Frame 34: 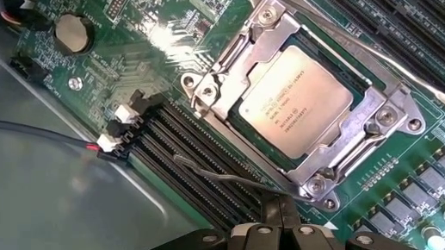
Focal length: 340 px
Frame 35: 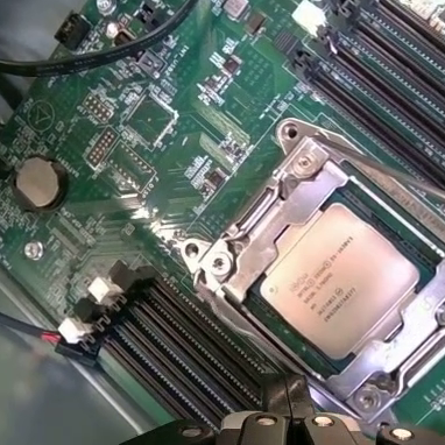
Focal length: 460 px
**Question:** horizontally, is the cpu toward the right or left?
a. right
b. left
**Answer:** a

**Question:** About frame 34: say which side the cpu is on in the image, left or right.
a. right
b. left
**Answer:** a

